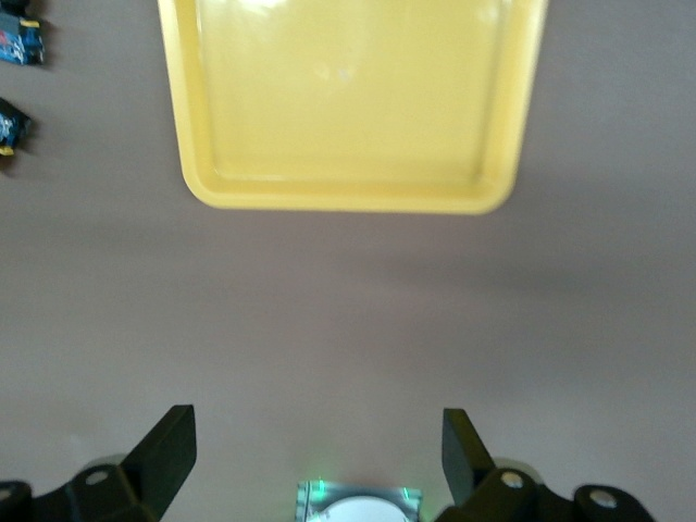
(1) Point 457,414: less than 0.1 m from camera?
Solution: no
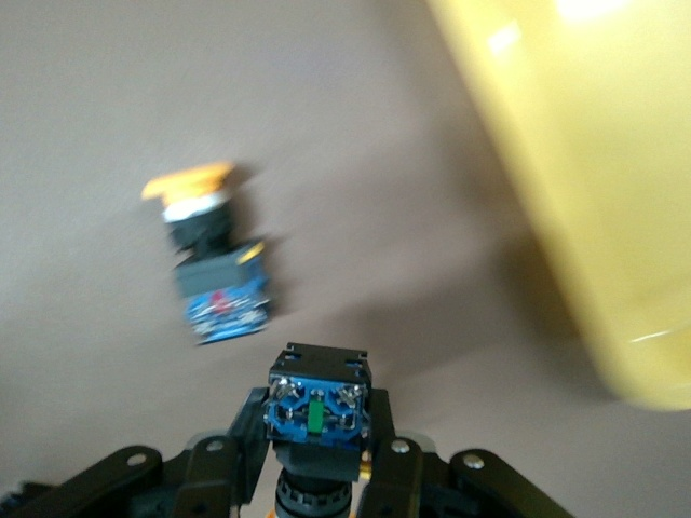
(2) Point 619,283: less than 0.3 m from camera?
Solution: yes
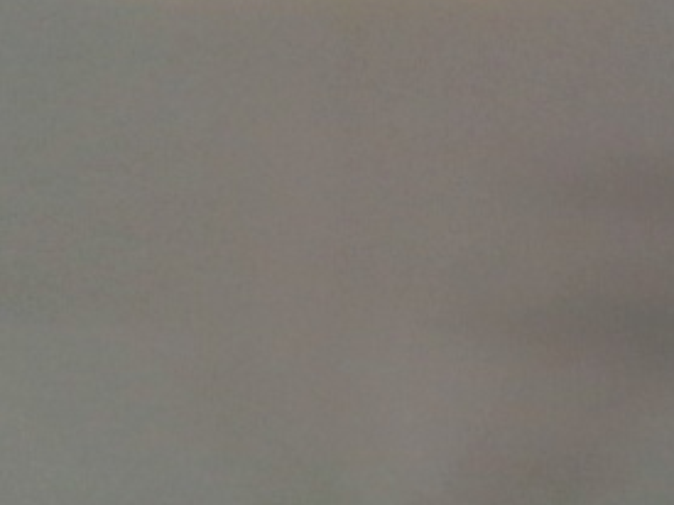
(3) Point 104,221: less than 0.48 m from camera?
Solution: no
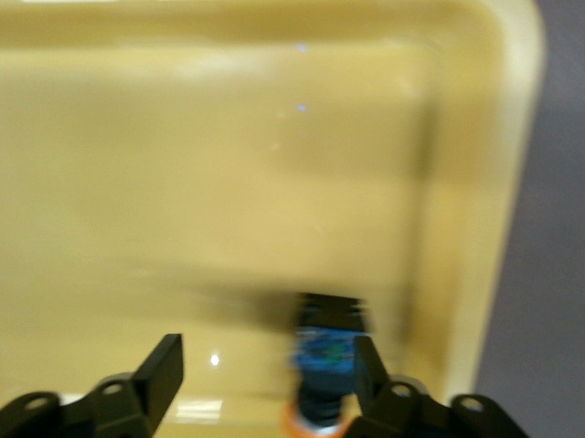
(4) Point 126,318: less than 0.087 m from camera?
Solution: no
